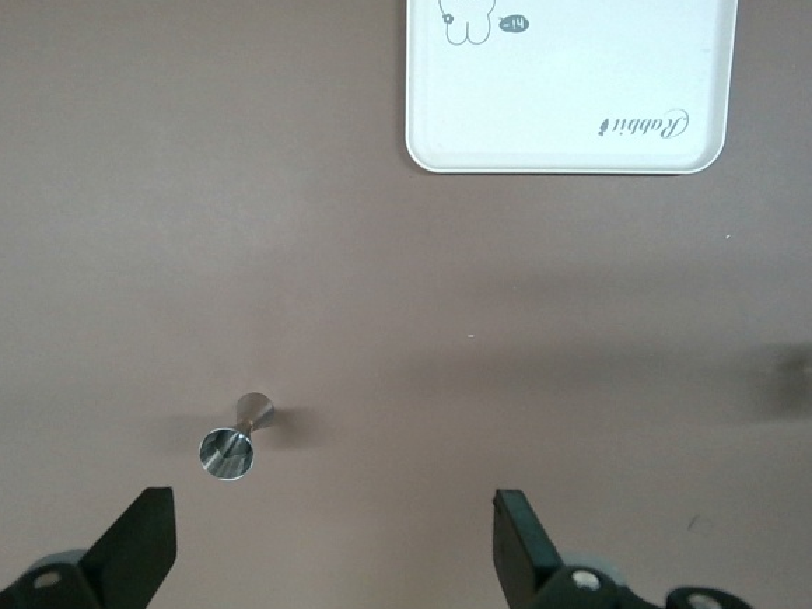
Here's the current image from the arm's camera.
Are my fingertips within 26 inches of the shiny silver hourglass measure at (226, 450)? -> Yes.
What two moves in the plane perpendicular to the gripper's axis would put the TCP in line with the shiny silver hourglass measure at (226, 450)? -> 4.5 inches to the left and 3.2 inches down.
